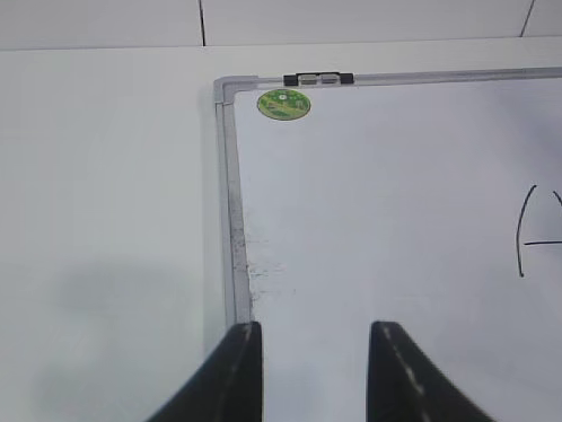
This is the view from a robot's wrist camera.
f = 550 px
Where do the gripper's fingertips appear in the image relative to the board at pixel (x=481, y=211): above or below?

Below

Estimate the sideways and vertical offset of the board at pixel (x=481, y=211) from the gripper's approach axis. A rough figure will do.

Right: 145 millimeters and down: 90 millimeters

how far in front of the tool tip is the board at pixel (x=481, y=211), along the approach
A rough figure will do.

344 millimeters

